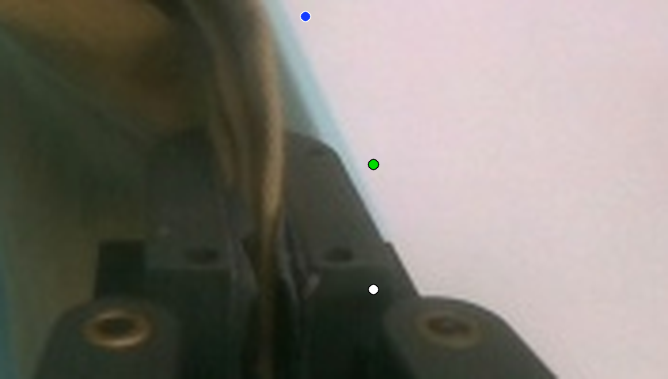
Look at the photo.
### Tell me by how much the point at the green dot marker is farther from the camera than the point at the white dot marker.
23.5 centimeters.

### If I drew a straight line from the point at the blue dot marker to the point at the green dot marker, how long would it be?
7.2 centimeters.

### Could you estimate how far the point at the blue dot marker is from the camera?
34.2 centimeters.

